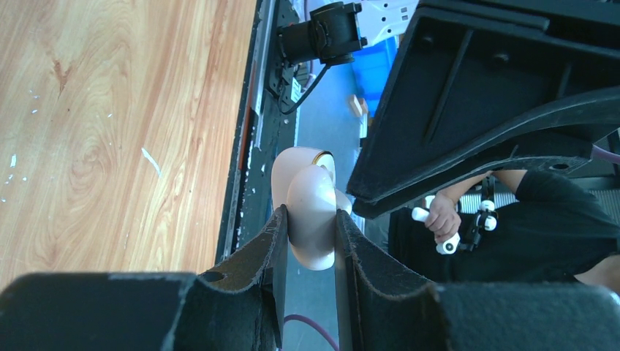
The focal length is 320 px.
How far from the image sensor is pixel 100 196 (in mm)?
263

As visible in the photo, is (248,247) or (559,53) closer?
(248,247)

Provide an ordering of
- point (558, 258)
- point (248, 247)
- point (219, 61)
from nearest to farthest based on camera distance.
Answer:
point (248, 247), point (219, 61), point (558, 258)

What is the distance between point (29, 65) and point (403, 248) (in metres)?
0.925

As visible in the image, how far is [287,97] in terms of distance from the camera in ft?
1.815

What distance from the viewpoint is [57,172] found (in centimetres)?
23.5

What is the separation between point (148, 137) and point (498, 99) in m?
0.299

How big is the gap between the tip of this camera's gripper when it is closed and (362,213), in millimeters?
28

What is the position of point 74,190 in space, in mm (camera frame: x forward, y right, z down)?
(245, -189, 9)

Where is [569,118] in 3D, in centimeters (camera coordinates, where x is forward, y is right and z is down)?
(11.9, 9.6, -2.3)

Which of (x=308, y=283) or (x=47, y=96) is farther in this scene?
(x=308, y=283)

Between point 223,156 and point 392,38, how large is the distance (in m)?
0.692

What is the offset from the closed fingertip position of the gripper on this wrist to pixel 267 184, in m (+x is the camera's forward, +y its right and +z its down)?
(0.344, -0.074, -0.008)

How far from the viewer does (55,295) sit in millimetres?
32

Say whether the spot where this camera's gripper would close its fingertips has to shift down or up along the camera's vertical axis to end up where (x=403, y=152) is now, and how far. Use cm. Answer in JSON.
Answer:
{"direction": "up", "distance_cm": 2.8}

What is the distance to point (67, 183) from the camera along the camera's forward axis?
0.242 m

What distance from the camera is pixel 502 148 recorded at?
0.511 feet

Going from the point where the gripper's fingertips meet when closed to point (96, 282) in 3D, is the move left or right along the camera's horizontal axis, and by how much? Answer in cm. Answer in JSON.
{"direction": "left", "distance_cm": 2.2}

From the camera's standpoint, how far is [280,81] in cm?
53.5

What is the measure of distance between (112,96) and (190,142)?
94 mm

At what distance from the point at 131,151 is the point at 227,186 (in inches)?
5.44

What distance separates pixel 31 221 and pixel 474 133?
28.4 centimetres

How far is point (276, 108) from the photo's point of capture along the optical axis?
1.742 feet

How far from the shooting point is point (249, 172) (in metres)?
0.457

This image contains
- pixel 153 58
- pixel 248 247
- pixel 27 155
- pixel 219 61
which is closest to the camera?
pixel 248 247

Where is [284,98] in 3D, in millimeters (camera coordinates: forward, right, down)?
(548, -53, -139)

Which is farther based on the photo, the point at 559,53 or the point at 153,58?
the point at 153,58
